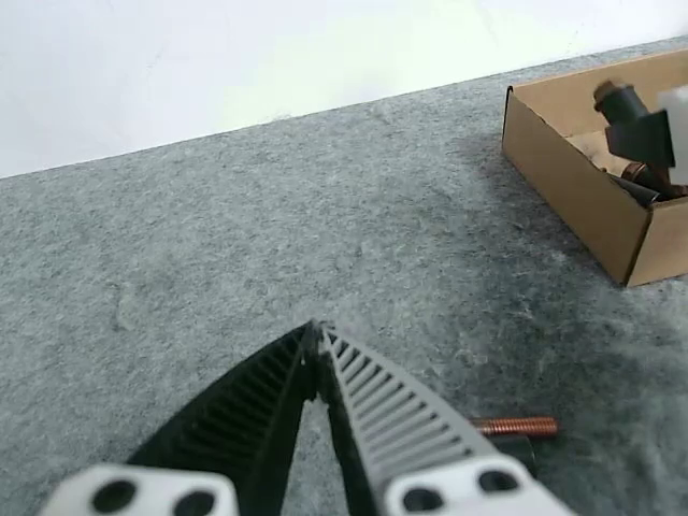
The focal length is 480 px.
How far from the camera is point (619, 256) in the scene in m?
0.25

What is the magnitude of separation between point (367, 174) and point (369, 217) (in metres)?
0.05

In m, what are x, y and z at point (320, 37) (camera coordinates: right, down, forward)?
(-0.019, -0.186, 0.407)

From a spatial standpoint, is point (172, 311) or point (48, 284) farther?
point (48, 284)

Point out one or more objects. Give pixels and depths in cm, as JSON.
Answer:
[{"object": "box", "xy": [581, 183], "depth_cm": 26.7}]

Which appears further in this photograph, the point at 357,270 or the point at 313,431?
the point at 357,270

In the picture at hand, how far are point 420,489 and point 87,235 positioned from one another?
339 millimetres

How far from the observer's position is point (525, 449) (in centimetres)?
18.3

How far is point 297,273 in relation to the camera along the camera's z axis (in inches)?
11.44

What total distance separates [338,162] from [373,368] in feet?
0.93

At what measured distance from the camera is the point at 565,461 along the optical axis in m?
0.19

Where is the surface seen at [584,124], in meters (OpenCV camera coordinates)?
(0.174, -0.098, 0.353)

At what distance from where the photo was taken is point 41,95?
0.39 meters

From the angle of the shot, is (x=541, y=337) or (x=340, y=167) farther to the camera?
(x=340, y=167)

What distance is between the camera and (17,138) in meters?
0.41

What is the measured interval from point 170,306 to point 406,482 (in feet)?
0.78

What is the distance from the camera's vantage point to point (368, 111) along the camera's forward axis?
0.43 meters

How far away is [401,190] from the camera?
33.9cm
